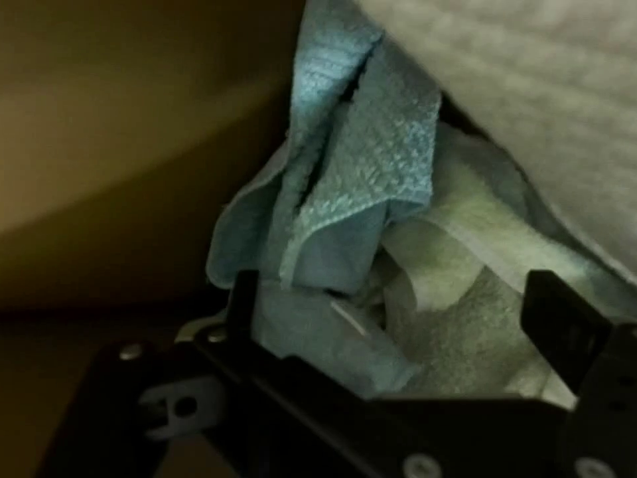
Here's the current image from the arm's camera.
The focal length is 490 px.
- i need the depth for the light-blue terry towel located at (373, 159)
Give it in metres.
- Around 0.196 metres.
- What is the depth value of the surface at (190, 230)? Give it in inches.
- Around 10.0 inches.
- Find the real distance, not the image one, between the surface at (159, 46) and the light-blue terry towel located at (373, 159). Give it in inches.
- Around 3.7 inches.
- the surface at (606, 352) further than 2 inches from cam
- Yep.
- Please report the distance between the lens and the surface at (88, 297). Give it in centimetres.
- Around 24.1 centimetres.
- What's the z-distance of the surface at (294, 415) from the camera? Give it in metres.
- Around 0.083 metres.
